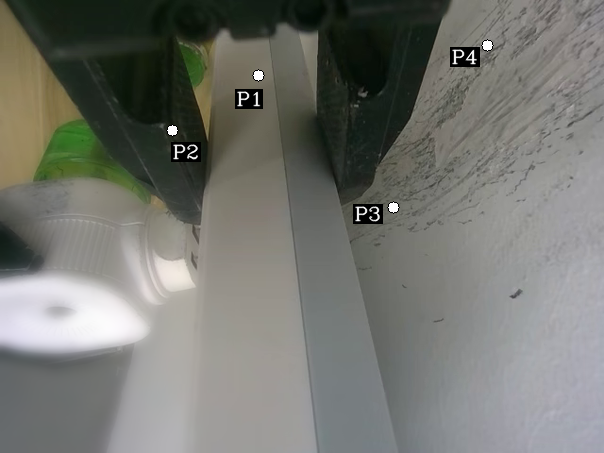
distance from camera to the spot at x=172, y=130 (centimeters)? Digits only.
6.3

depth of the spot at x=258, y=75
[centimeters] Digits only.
9.6

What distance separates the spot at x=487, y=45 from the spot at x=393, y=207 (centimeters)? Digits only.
5.9

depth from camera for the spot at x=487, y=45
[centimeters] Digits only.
11.7

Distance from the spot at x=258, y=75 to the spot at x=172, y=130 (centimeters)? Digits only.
4.2

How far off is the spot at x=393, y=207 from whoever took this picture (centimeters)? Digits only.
13.1

